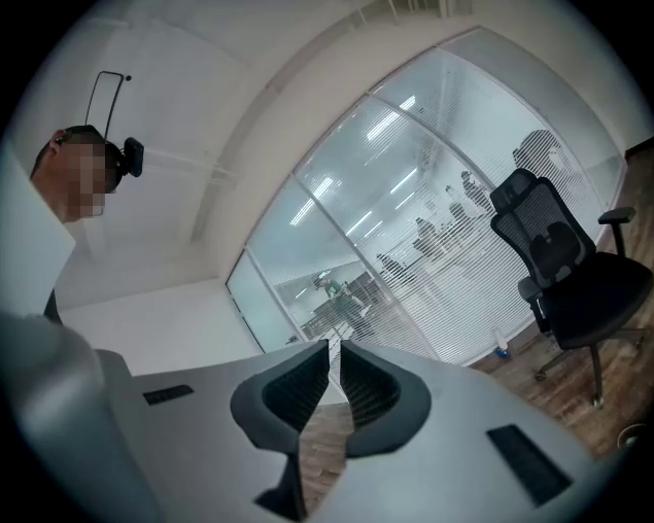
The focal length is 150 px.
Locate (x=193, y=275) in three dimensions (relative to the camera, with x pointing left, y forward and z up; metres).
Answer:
(1.800, 1.725, -0.188)

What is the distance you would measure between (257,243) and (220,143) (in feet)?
4.007

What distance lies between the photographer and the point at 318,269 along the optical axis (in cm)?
116.6

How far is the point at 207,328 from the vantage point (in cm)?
149.2

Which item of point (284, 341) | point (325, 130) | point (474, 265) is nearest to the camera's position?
point (474, 265)

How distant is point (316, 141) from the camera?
106.5 cm

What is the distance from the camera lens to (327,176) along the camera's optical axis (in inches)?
42.15

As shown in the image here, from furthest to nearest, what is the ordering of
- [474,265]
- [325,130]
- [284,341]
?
1. [284,341]
2. [325,130]
3. [474,265]

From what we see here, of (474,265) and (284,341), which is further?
(284,341)

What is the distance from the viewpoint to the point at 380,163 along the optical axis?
88.8 cm

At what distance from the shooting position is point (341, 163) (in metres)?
1.008

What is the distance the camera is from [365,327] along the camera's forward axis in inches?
40.82

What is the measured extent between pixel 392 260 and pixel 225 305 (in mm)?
1974

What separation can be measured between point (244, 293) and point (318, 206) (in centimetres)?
130.4

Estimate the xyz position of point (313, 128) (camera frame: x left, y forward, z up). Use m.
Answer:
(0.114, 1.049, 1.097)

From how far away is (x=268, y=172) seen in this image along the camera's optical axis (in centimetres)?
131.0

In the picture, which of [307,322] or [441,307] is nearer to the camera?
[441,307]

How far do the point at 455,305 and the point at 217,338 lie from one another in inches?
89.12

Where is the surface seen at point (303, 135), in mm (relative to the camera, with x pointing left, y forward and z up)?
(204, 1100, 1067)

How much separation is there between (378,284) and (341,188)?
704 mm

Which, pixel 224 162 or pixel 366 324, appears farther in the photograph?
pixel 224 162

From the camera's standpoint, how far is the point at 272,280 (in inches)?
55.89

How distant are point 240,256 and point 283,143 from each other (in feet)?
4.108
